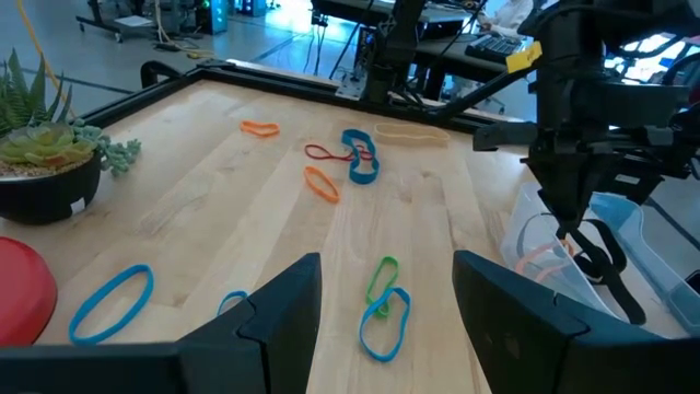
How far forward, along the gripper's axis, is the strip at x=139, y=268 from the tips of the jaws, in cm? about 15.9 centimeters
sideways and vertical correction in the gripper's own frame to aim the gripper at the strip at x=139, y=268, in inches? 7.4 inches to the left, 3.9 inches down
